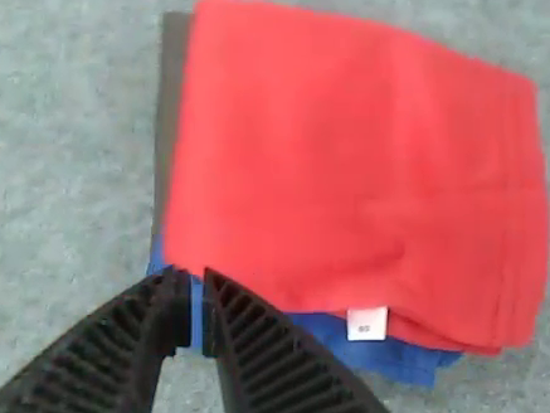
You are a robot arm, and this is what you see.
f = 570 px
How far off is the spot at (213, 174) from whoever took this picture?
a. 250 millimeters
b. 172 millimeters
Answer:
a.
Depth of the spot at (103, 253) from the viewer?
a. 310 millimeters
b. 175 millimeters
c. 971 millimeters
d. 549 millimeters
Answer:
a.
Seen from the camera, which is farther off, the spot at (334, 171) or the spot at (25, 234)?
a. the spot at (334, 171)
b. the spot at (25, 234)
Answer:
b.
Out of the spot at (390, 388) and the spot at (198, 150), which is closer in?
a. the spot at (390, 388)
b. the spot at (198, 150)
Answer:
b.
how far is the spot at (103, 253) from the spot at (390, 388) in real life
a. 281 millimeters
b. 181 millimeters
Answer:
b.
